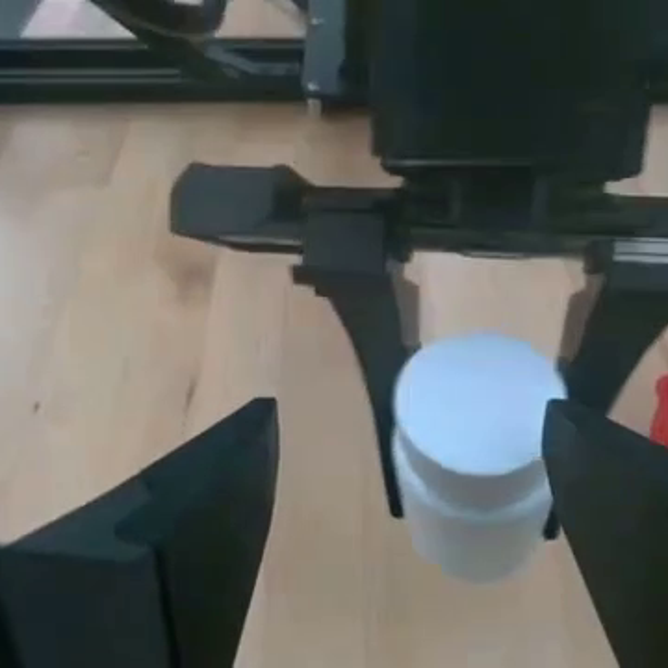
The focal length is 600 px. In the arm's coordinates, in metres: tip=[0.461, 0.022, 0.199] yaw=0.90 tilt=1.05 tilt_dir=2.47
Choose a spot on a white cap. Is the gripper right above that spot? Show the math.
White cap: at (477, 381)
Where the gripper would land: (400, 500)
Error right in the picture ≈ 0.017 m
Error up in the picture ≈ 0.020 m
Picture right, in the arm's axes = (cos(yaw), sin(yaw)) = (cos(0.90), sin(0.90)) = (0.622, 0.783)
Picture up, in the arm's axes = (-sin(yaw), cos(yaw)) = (-0.783, 0.622)
Move = error right × picture right + error up × picture up = 0.017 × (0.622, 0.783) + 0.020 × (-0.783, 0.622) = (-0.005, 0.026) m
New position = tip + move = (0.461, 0.022) + (-0.005, 0.026) = (0.456, 0.048) m
Length of the move = √((-0.005)² + 0.026²) = 0.026 m
Lined up (within 0.02 m)? 0.026 ≥ 0.02, so no
